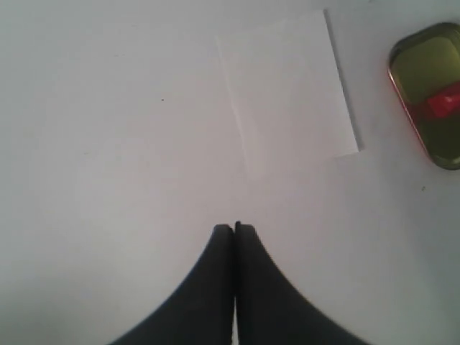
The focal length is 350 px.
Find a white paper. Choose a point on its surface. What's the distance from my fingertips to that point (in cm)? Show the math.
Where the fingertips would meet: at (233, 250), depth ≈ 12.0 cm
White paper: at (290, 104), depth ≈ 34.1 cm
Forward = object depth - fingertip depth = 34.1 - 12.0 = 22.1 cm
Right of the fingertips ≈ 5.7 cm
Down from the fingertips ≈ -8.2 cm
Distance = sqrt(forward^2 + right^2 + down^2) = sqrt(22.1^2 + 5.7^2 + (-8.2)^2) = 24.3 cm
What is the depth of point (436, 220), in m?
0.334
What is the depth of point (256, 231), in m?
0.336
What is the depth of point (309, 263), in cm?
33.4
